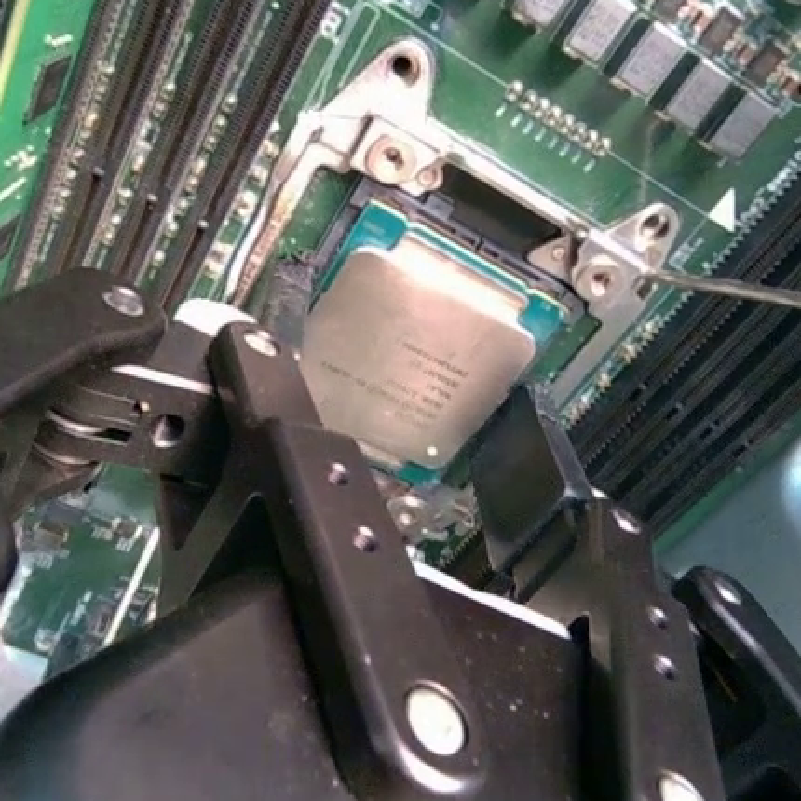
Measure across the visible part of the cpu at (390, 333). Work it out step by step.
Actual span: about 4.4 cm
Endpoints: (319, 292), (502, 399)
Span in the image = sqrt((502 - 319)^2 + (399 - 292)^2) = 212 px
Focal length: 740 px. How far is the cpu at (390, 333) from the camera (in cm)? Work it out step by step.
Depth = focal length * actual span / span in the image = 740 * 4.4 / 212 = 15.4 cm
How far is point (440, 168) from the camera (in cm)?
13.0
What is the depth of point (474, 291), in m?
0.140
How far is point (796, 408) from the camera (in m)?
0.160
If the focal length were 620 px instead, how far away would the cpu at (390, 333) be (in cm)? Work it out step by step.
Depth = focal length * actual span / span in the image = 620 * 4.4 / 212 = 12.9 cm
